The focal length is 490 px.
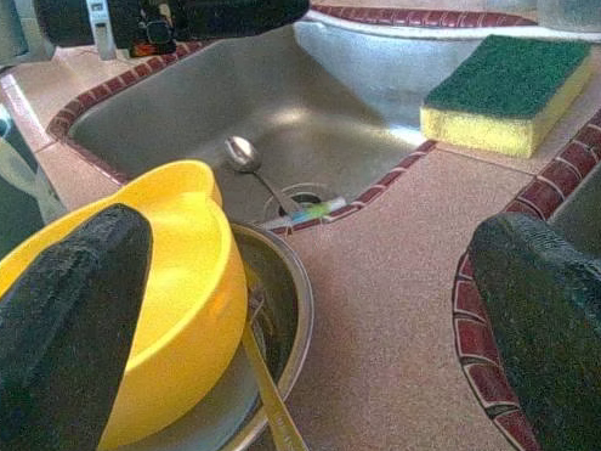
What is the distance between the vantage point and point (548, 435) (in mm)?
77

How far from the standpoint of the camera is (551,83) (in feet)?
0.897

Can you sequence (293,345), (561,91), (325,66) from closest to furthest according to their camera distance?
(293,345) < (561,91) < (325,66)

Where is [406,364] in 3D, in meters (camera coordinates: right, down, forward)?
(0.040, 0.053, 0.192)

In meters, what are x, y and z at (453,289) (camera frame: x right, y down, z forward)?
(0.065, 0.027, 0.213)

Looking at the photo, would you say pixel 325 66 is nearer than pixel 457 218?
No

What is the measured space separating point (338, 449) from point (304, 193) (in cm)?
40.5

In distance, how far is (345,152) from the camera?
0.595 metres

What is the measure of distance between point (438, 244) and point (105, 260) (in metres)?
0.187

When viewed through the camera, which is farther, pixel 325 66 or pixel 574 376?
pixel 325 66

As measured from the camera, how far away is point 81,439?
68 millimetres

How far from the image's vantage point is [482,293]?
0.319 ft

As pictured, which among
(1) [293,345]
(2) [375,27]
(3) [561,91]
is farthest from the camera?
(2) [375,27]

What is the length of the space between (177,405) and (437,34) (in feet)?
1.319

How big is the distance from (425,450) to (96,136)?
0.486 m

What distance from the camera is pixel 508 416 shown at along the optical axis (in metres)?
0.170

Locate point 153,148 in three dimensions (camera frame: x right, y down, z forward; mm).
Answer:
(-183, -95, 594)

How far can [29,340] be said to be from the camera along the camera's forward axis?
2.22 inches

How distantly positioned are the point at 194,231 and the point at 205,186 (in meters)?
0.021

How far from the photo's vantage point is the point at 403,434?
0.171 metres

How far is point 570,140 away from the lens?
10.73 inches

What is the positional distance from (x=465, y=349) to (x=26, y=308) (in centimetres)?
16.8

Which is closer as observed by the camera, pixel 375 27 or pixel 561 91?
pixel 561 91
